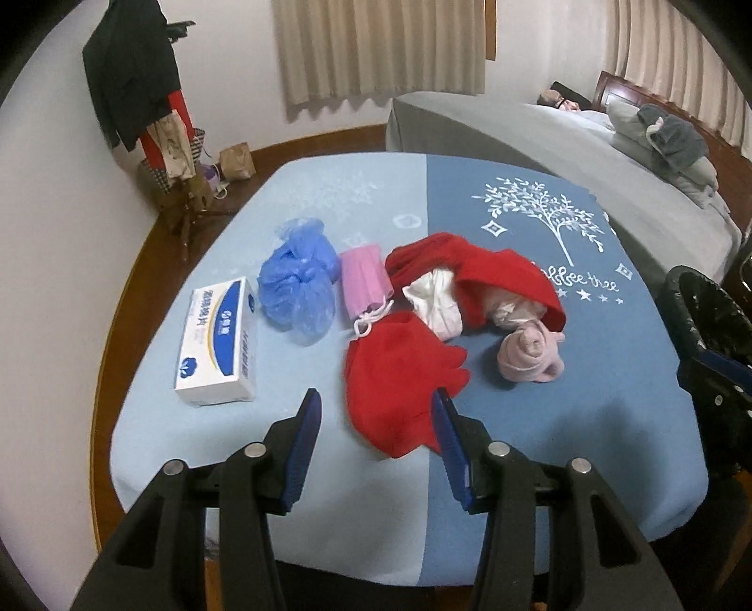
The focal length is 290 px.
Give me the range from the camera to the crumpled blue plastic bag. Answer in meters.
0.220 m
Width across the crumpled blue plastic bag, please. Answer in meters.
0.064 m
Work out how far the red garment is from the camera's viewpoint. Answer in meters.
0.171 m
